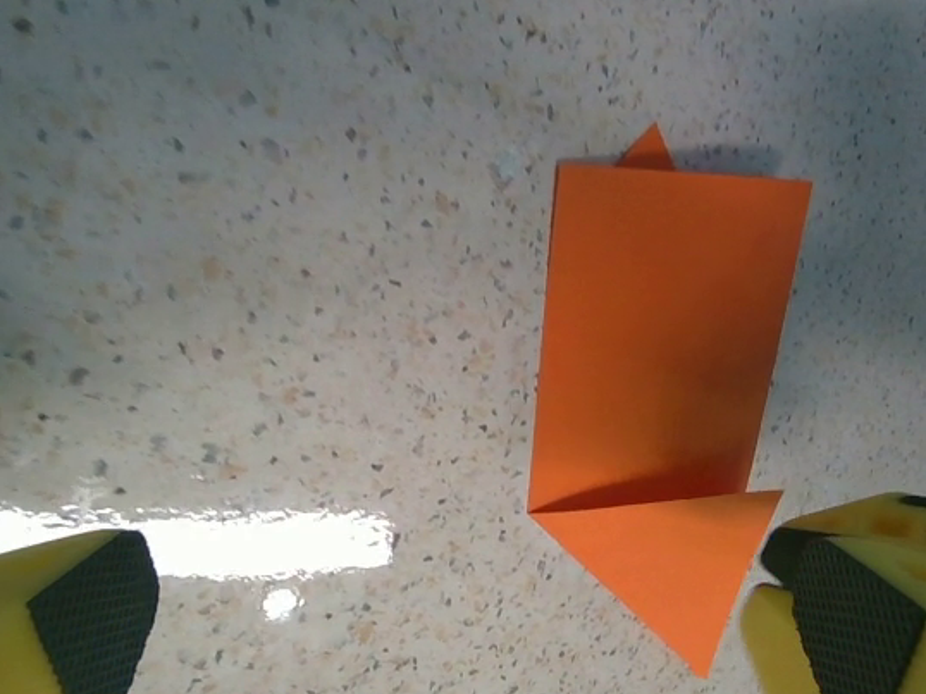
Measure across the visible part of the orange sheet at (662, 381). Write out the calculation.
Physical size ≈ 14.5 cm
Opposite edges: (639, 617), (684, 173)
Apparent size = sqrt((684 - 639)^2 + (617 - 173)^2) = 446 px
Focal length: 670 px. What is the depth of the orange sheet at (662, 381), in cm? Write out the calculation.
Depth = focal length * physical size / apparent size = 670 * 14.5 / 446 = 21.8 cm
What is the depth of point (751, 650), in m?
0.164
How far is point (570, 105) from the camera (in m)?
0.169
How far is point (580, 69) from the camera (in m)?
0.168
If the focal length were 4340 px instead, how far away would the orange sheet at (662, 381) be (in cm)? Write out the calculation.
Depth = focal length * physical size / apparent size = 4340 * 14.5 / 446 = 141.1 cm
